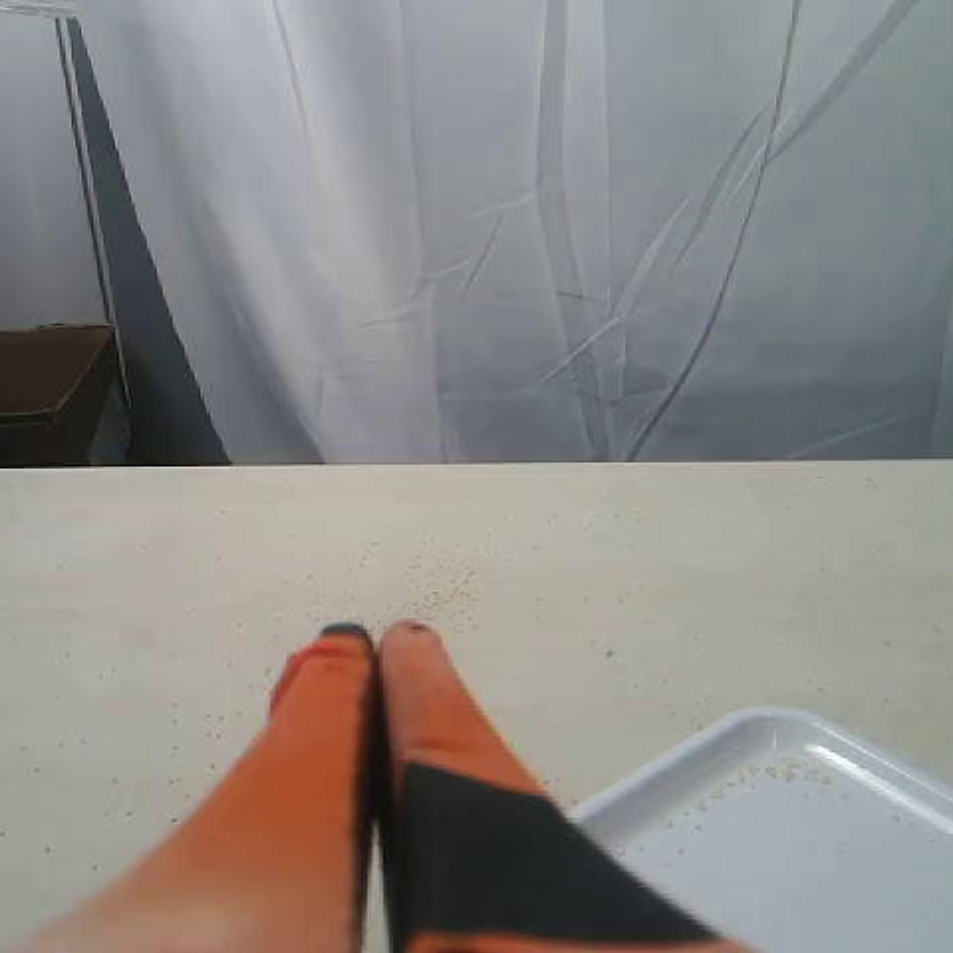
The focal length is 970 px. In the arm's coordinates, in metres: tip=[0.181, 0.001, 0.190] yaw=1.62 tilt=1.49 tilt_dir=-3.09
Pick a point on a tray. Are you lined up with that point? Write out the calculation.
Tray: pixel (811, 824)
Spot straight below the gripper: below the picture
Gap right in the picture ≈ 0.164 m
Gap up in the picture ≈ 0.190 m
Picture right, in the arm's axes = (cos(yaw), sin(yaw)) = (cos(1.62), sin(1.62)) = (-0.049, 0.999)
Picture up, in the arm's axes = (-sin(yaw), cos(yaw)) = (-0.999, -0.049)
Move = gap right × picture right + gap up × picture up = 0.164 × (-0.049, 0.999) + 0.190 × (-0.999, -0.049) = (-0.198, 0.155) m
Target = tip + move = (0.181, 0.001) + (-0.198, 0.155) = (-0.017, 0.156) m
Length of the move = √((-0.198)² + 0.155²) = 0.251 m
Lined up (within 0.02 m)? 0.251 ≥ 0.02, so no
